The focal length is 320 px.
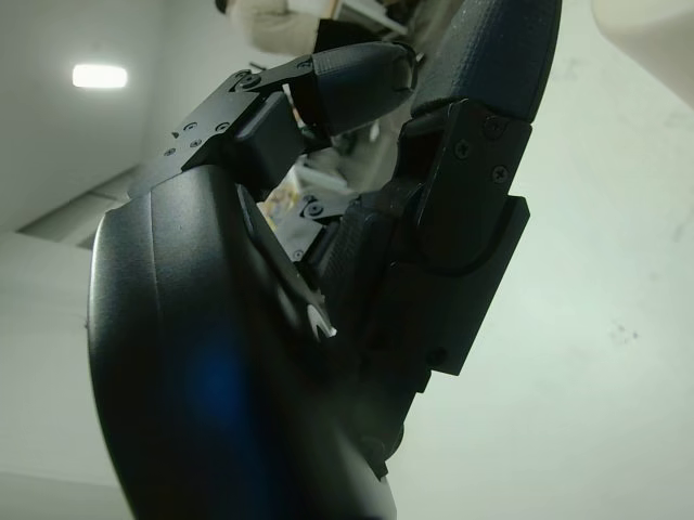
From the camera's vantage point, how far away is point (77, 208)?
6.844 ft

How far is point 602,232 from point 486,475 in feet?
0.663

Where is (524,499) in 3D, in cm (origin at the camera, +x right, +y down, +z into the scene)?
(12.7, 17.1, 21.8)

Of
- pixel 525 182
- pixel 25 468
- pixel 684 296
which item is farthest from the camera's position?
pixel 25 468

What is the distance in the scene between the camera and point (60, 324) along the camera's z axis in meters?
1.529

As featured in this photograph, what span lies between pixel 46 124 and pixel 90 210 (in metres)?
0.601

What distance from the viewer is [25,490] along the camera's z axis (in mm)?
1060

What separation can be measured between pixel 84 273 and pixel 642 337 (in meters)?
2.240

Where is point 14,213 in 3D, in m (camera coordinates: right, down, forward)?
(-1.808, -0.211, 1.758)

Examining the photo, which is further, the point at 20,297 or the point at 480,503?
the point at 20,297

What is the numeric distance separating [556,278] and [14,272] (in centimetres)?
225.6

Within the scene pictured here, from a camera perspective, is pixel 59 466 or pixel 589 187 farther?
pixel 59 466

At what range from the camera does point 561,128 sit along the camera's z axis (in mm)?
278

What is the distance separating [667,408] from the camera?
0.161 m

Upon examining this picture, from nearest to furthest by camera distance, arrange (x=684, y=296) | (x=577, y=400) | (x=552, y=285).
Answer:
(x=684, y=296), (x=577, y=400), (x=552, y=285)

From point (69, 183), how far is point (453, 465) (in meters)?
2.561

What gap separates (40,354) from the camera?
1403 mm

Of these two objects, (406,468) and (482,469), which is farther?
(406,468)

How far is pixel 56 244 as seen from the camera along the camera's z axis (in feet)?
5.917

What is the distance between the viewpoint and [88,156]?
2.027m

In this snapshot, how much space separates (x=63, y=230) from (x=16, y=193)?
0.298m

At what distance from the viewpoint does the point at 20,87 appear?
57.60 inches

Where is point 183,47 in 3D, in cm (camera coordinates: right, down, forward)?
(-99.4, -131.3, 205.4)
